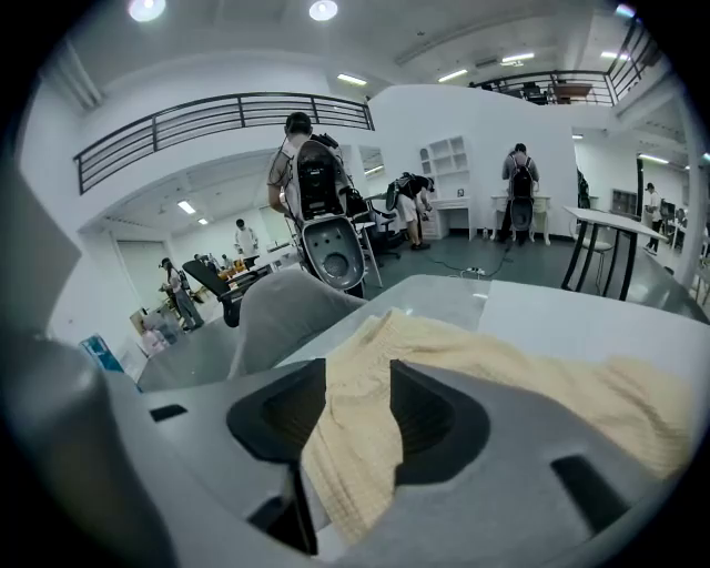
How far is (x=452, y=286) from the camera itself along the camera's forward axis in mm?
345

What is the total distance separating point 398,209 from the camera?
8.721ft

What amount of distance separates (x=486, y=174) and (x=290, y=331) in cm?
381.2

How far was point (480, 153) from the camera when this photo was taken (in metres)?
2.21

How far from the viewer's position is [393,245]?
311.8 centimetres

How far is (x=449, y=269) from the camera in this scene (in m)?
2.02

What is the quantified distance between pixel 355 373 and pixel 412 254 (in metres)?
2.79

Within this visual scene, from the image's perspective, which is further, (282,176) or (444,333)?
(282,176)

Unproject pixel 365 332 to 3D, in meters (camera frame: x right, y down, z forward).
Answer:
(0.016, 0.087, 0.265)

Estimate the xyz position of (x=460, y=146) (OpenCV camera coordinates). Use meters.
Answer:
(1.980, -2.479, 2.364)

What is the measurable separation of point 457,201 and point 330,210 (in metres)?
2.83

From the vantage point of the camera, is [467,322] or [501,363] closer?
[501,363]

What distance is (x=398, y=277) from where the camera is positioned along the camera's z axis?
2166mm

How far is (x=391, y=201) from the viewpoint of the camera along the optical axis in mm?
2566

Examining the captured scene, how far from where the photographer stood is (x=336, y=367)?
218mm

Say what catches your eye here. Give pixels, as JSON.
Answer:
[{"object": "cloth", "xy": [521, 367]}]

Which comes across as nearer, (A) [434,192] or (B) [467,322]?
(B) [467,322]

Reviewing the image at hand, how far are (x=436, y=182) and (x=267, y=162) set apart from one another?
361.3cm
